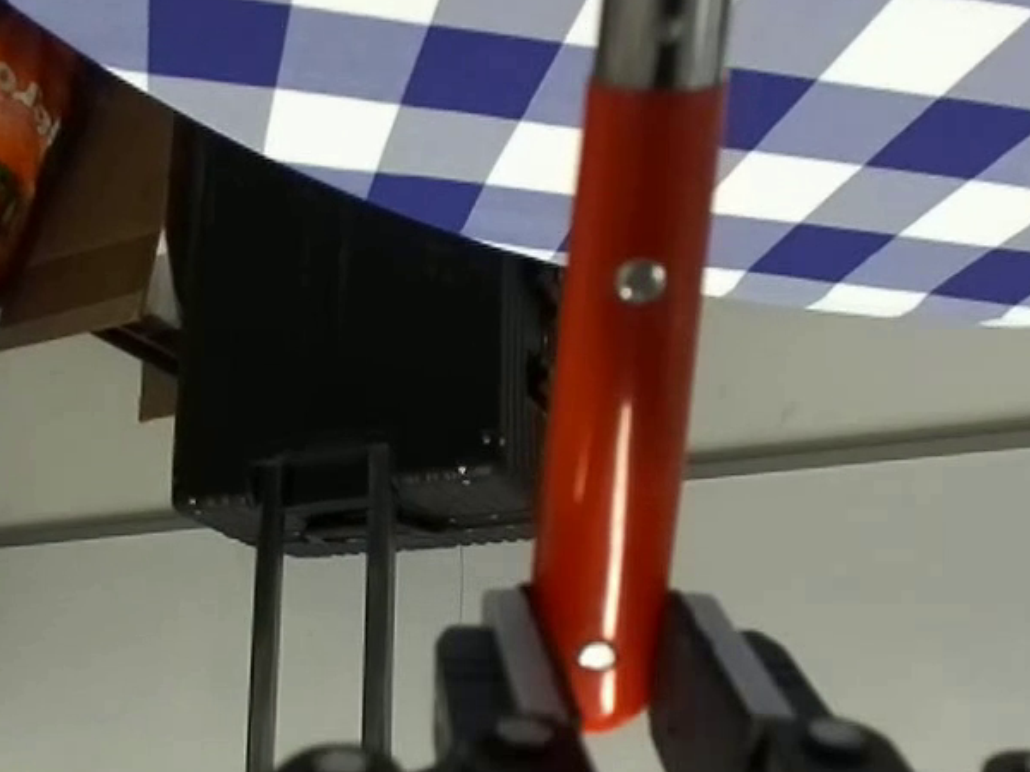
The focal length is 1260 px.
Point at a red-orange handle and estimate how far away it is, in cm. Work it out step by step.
Location: (620, 383)
Endpoints: (551, 395), (689, 411)
Apparent size = √((689 - 551)² + (411 - 395)²) = 139 px
Actual size ≈ 1.6 cm
Depth = focal length × actual size / apparent size = 1260 × 1.6 / 139 = 14.5 cm
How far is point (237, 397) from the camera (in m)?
1.299
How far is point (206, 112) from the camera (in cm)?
41.8
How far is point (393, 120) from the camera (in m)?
0.417
